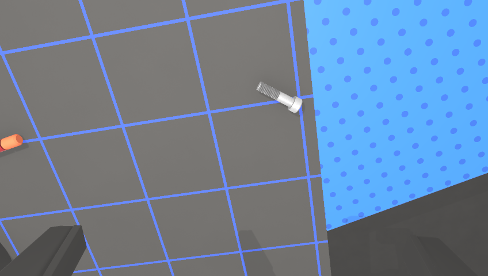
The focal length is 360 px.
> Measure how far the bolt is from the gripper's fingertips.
approx. 0.118 m
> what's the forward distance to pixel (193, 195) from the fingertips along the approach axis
approx. 0.119 m
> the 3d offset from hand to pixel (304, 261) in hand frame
right by 0.045 m, down by 0.133 m, forward by 0.114 m
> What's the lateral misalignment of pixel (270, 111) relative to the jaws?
right by 0.015 m
